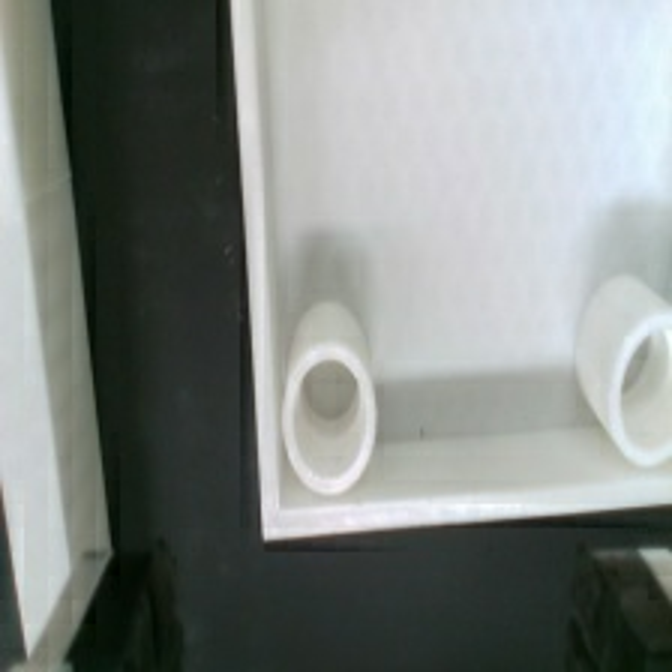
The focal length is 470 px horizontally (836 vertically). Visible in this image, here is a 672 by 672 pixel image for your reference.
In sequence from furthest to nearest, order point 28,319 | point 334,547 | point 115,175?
point 334,547, point 115,175, point 28,319

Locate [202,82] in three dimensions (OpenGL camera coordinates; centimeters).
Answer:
(-5.0, 5.0, -17.1)

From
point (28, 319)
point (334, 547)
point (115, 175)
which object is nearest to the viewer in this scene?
point (28, 319)

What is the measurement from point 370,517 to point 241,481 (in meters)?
0.06

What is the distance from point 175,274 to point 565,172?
0.15 m

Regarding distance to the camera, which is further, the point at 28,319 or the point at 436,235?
the point at 436,235

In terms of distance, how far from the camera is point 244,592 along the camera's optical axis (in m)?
0.21

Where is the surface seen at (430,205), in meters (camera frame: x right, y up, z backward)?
(0.034, 0.027, -0.180)

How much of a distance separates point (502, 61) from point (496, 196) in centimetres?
2.7

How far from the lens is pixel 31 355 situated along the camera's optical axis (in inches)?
6.15

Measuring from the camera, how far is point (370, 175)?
0.18 m

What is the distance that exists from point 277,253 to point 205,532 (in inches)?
3.02

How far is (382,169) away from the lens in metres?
0.18

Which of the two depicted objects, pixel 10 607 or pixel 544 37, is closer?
pixel 544 37

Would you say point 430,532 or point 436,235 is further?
point 430,532

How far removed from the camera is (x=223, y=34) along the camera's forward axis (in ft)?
0.55

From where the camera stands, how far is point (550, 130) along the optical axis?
176mm

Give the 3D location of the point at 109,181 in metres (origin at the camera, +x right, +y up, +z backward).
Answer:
(-0.086, 0.031, -0.176)

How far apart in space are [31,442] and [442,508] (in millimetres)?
144

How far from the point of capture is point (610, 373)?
0.569 feet

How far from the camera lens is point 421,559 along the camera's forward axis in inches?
8.23

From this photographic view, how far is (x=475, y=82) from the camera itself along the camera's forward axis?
0.17 meters

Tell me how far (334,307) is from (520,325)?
2.94 inches
